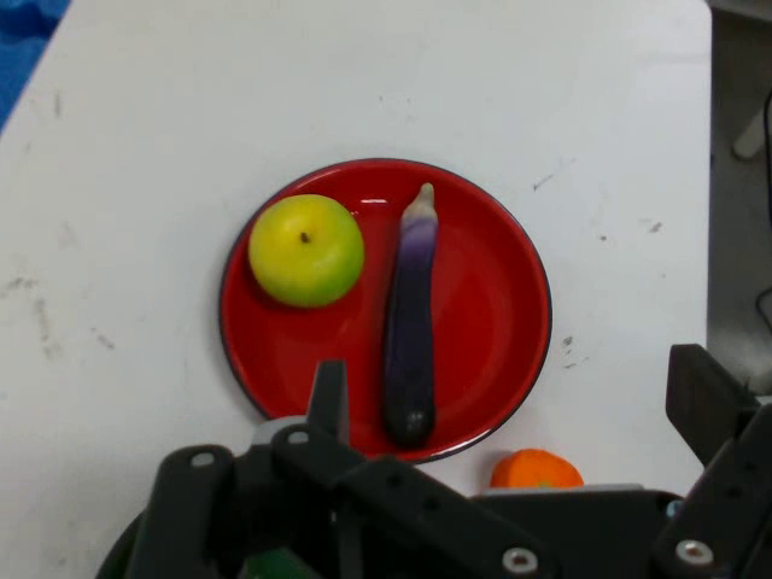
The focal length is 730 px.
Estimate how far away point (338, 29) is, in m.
0.683
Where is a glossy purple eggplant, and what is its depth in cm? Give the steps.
Position in the image: (409, 325)
Edge pixels: (407, 448), (410, 204)
Apparent span = √((410 - 407)² + (448 - 204)²) = 244 px
Real span ≈ 18.3 cm
Distance from the camera = focal length × real span / apparent span = 730 × 18.3 / 244 = 54.8 cm
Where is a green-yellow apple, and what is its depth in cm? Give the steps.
Position in the image: (305, 251)
Edge pixels: (249, 251), (364, 251)
Apparent span = 364 - 249 = 115 px
Real span ≈ 8.2 cm
Distance from the camera = focal length × real span / apparent span = 730 × 8.2 / 115 = 52.1 cm
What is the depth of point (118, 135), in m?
0.617
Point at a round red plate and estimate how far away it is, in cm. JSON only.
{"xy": [496, 303], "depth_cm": 56.0}
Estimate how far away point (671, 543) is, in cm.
9.6
